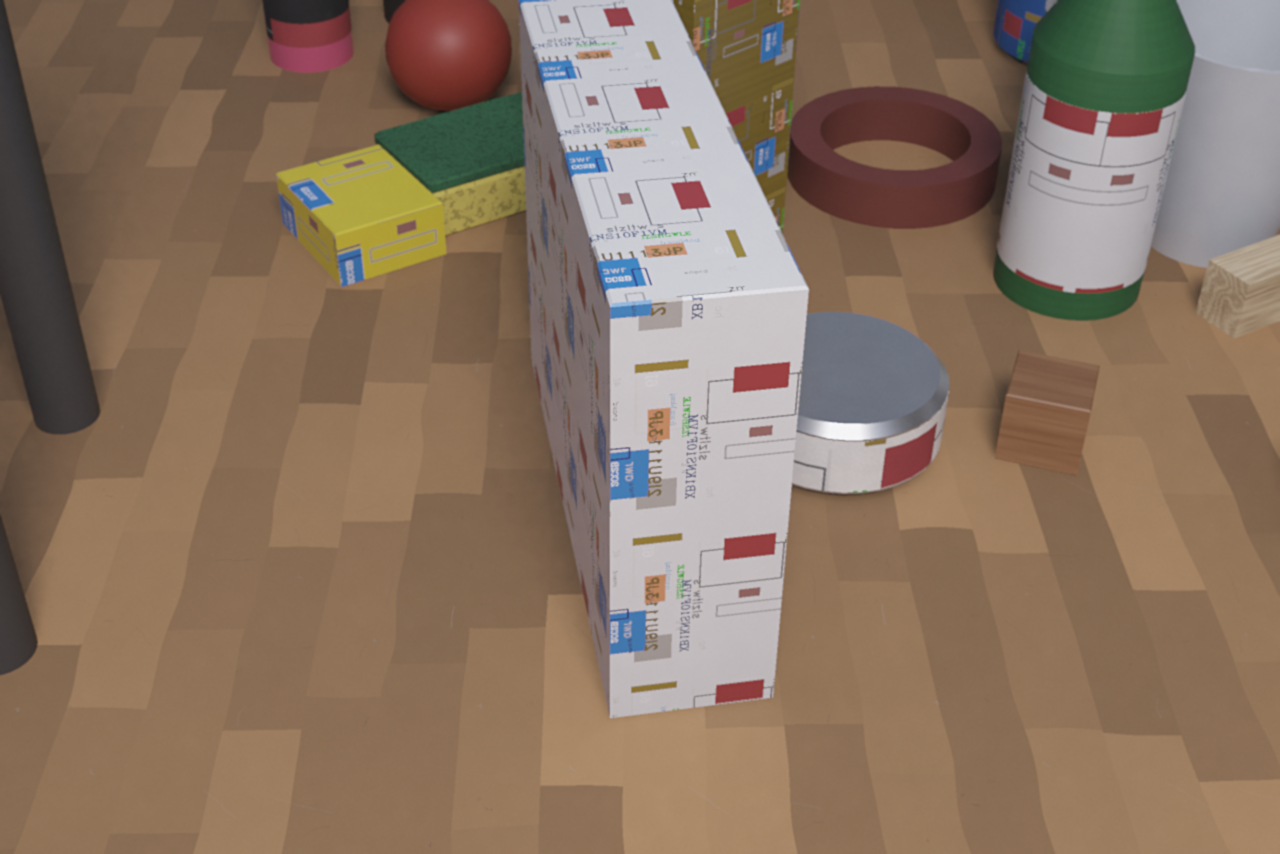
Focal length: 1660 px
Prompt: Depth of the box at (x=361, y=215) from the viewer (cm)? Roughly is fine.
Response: 76

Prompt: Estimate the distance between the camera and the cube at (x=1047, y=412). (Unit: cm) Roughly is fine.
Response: 65

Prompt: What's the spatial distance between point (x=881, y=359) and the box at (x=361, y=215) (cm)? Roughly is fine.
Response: 25

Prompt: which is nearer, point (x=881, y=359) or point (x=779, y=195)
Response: point (x=881, y=359)

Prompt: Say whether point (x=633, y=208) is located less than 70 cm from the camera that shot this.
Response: yes

